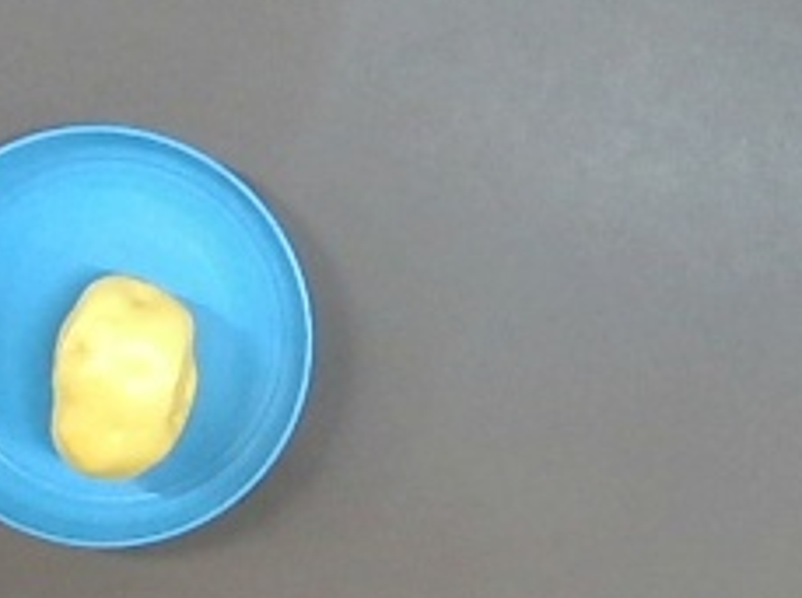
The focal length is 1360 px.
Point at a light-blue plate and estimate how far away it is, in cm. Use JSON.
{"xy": [61, 208], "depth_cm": 64.0}
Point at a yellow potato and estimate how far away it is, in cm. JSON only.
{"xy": [131, 337], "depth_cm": 60.0}
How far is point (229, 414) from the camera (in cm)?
64.9
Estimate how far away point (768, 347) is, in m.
0.658
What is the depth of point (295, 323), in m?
0.641
